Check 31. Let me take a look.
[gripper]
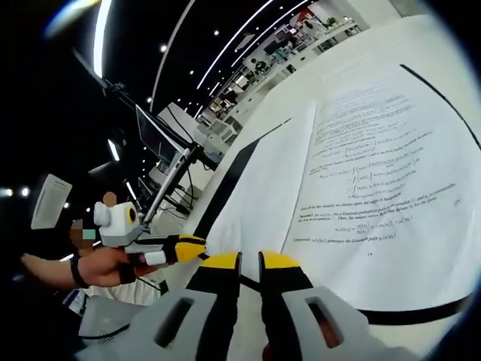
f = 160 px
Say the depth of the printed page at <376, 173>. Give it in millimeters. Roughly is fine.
around 92mm

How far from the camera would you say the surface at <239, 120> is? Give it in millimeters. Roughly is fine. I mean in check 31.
around 2764mm

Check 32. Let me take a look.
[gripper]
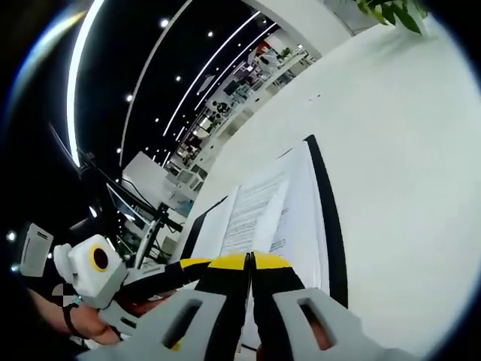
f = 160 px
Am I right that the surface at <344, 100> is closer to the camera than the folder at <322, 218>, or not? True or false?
false

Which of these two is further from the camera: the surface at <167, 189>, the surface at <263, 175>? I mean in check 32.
the surface at <167, 189>

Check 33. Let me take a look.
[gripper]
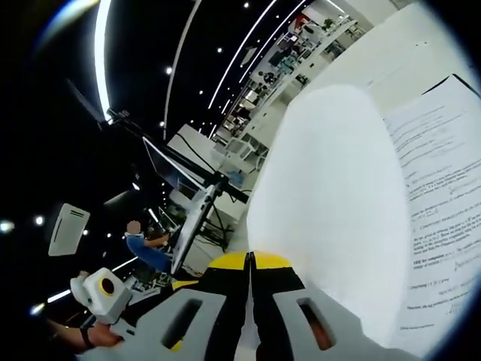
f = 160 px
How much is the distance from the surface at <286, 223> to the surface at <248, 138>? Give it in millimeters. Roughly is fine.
around 2962mm

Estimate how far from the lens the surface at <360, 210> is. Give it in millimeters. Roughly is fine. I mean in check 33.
around 142mm

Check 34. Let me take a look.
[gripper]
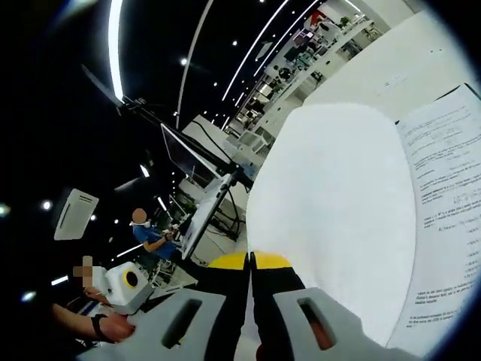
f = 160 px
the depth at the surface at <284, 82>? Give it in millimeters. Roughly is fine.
around 4301mm

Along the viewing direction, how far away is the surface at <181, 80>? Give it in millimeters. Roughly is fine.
around 2718mm

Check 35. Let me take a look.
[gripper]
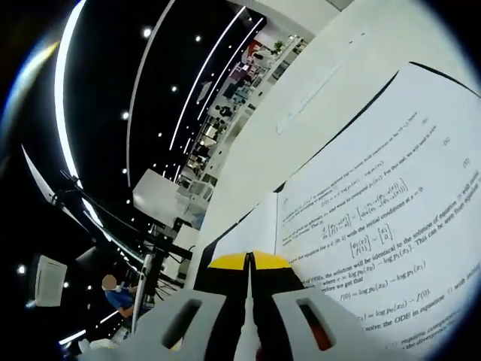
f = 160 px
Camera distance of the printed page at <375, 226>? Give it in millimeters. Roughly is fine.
around 66mm

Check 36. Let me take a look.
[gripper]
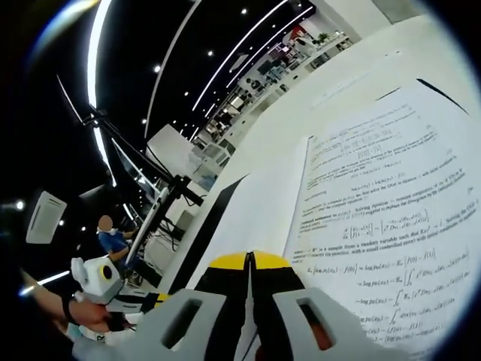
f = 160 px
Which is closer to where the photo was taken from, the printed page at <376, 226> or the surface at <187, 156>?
the printed page at <376, 226>

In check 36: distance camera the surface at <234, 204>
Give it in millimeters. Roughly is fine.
around 300mm

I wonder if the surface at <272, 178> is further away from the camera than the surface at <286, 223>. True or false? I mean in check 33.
true

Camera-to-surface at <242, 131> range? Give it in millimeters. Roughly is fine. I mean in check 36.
around 2572mm

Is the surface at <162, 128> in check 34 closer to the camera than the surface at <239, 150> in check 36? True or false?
true

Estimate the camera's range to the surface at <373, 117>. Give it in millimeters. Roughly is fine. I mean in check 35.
around 96mm

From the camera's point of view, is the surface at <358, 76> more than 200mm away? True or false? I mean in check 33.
true

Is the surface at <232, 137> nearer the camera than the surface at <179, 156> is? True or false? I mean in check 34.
false

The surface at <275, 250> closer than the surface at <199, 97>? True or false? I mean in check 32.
true

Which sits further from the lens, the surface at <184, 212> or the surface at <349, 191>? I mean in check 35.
the surface at <184, 212>

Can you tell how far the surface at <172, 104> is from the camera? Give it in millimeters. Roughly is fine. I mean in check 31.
around 4162mm

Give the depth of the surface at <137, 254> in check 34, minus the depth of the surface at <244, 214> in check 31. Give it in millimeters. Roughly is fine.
4357mm

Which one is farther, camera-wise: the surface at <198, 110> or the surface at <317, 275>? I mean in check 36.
the surface at <198, 110>

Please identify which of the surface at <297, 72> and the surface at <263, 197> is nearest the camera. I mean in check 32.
the surface at <263, 197>

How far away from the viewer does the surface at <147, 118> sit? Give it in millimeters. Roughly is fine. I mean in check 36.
around 3181mm

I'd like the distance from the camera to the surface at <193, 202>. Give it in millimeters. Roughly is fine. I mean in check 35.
around 3424mm

